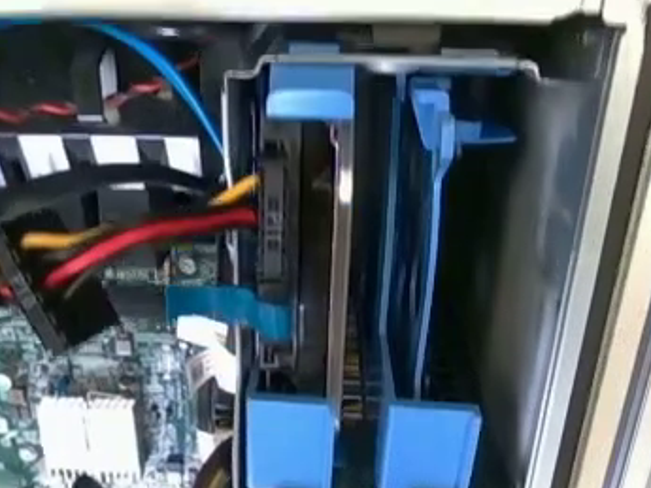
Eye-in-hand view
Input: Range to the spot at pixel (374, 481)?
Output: About 7.1in from the camera.
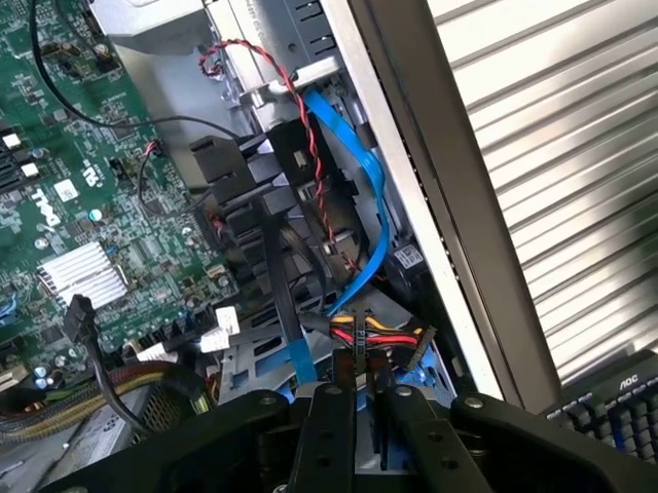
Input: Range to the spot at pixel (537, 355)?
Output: About 8.1in from the camera.
